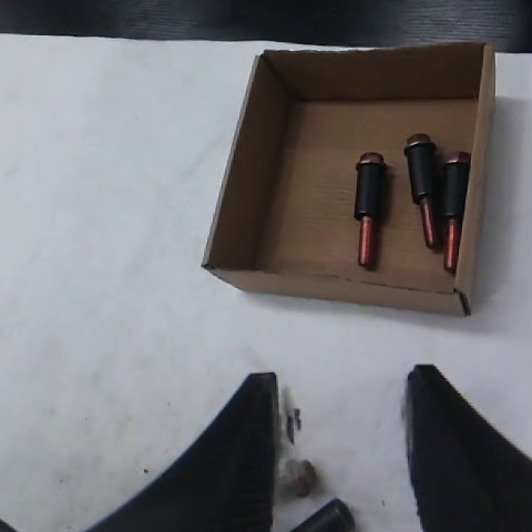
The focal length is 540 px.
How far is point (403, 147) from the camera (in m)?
0.355
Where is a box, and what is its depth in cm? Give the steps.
Pixel: (247, 166)
Edges: (335, 299), (363, 50)
Size in the image = √((363 - 335)² + (299 - 50)²) = 251 px
Physical size ≈ 15.5 cm
Distance from the camera = focal length × physical size / size in the image = 540 × 15.5 / 251 = 33.3 cm
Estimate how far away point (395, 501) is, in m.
0.289
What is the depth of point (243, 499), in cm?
7.6
